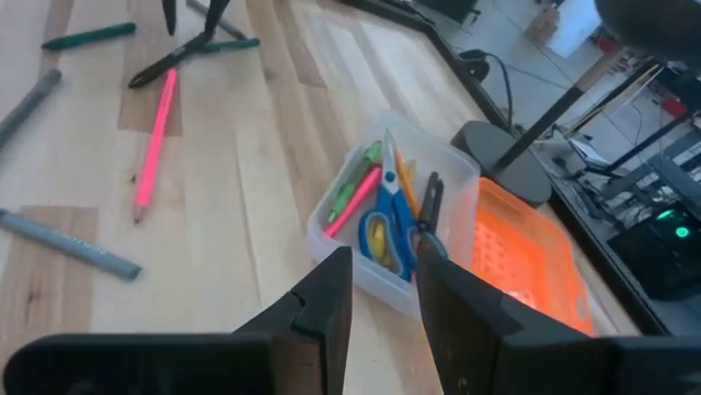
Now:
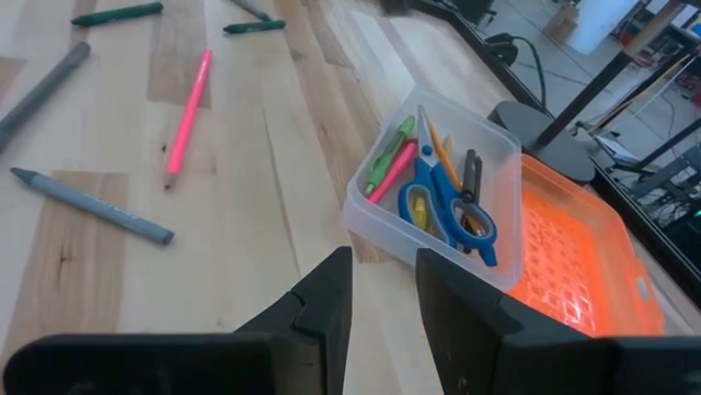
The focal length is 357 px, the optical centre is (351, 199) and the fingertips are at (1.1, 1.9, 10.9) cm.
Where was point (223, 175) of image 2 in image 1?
[191, 206]
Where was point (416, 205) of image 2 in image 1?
[376, 232]
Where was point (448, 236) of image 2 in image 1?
[402, 265]
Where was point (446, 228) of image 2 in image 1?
[401, 257]
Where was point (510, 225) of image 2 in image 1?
[461, 251]
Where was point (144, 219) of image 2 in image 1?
[112, 255]
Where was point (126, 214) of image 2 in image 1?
[95, 250]
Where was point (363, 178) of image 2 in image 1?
[326, 207]
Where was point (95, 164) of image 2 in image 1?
[65, 198]
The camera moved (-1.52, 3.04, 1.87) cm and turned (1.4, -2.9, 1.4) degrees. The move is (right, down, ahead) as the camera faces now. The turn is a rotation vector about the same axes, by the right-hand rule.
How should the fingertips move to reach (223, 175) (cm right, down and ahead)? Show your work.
In image 1: (191, 206)
Lens distortion: small
Corrected for the turn = (191, 206) rotated by (-1.4, 2.9, -1.4) degrees = (212, 218)
Shift in y = 218 - 175 = 43 px
Pixels from centre = 218 - 199 = 19 px
Depth = (focal length * move down - pixels from centre * move ahead) / shift = (357 * 3.04 - 19 * 1.87) / 43 = (1085.28 - 35.53) / 43 = 1049.75 / 43 = 24.4 cm
Right of the camera = (x - centre x) * depth / focal length = (223 - 351) * 24.4 / 357 = -8.7 cm
Down from the camera = (y - centre y) * depth / focal length = (175 - 199) * 24.4 / 357 = -1.6 cm
From the fingertips = (right, down, depth) - fingertips = (-8.7, -1.6, 24.4) - (1.1, 1.9, 10.9) = (-9.8, -3.5, 13.5) cm
If I closed now, would that point be between the fingertips? no
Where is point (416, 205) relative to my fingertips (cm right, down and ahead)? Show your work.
In image 1: (376, 232)
Lens distortion: small
Corrected for the turn = (376, 232) rotated by (-1.4, 2.9, -1.4) degrees = (395, 240)
Shift in y = 240 - 205 = 35 px
Pixels from centre = 240 - 199 = 41 px
Depth = (focal length * move down - pixels from centre * move ahead) / shift = (357 * 3.04 - 41 * 1.87) / 35 = (1085.28 - 76.67) / 35 = 1008.61 / 35 = 28.8 cm
Right of the camera = (x - centre x) * depth / focal length = (416 - 351) * 28.8 / 357 = 5.2 cm
Down from the camera = (y - centre y) * depth / focal length = (205 - 199) * 28.8 / 357 = 0.5 cm
From the fingertips = (right, down, depth) - fingertips = (5.2, 0.5, 28.8) - (1.1, 1.9, 10.9) = (4.1, -1.4, 17.9) cm
If I closed now, would that point be between the fingertips? no
